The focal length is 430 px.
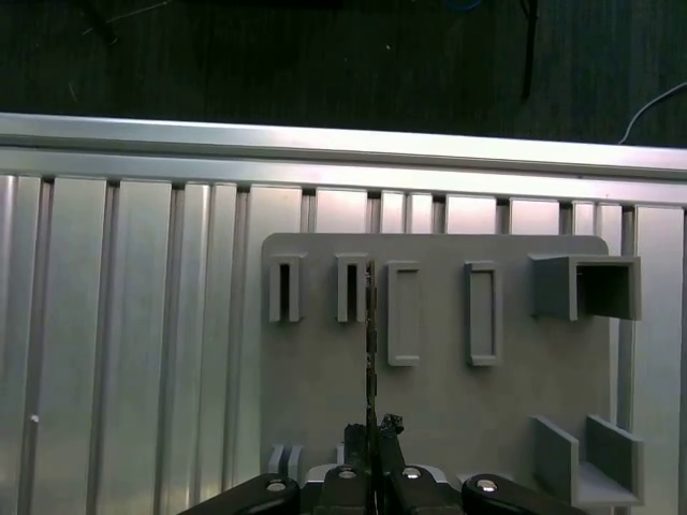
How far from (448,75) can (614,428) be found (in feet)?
3.424

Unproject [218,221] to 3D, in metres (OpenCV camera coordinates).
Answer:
(-0.074, -0.025, 0.256)

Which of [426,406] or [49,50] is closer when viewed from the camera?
[426,406]

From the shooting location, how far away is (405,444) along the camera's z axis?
0.248m

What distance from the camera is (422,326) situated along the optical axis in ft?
0.820

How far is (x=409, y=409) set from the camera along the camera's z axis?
0.249 metres

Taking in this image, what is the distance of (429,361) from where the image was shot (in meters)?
0.250

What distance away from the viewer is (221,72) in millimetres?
1073

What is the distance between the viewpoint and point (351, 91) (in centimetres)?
107.9

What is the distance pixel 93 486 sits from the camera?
0.250 metres

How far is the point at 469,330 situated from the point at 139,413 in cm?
20.1

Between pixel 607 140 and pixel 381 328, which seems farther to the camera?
pixel 607 140

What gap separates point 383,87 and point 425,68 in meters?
0.122

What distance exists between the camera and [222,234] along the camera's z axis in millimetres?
256

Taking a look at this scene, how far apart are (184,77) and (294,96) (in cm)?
28.5

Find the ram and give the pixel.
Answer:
(370, 323)

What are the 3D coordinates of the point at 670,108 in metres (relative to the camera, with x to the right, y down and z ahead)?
(0.870, -0.409, 1.115)

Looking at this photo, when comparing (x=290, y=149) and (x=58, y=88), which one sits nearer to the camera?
(x=290, y=149)
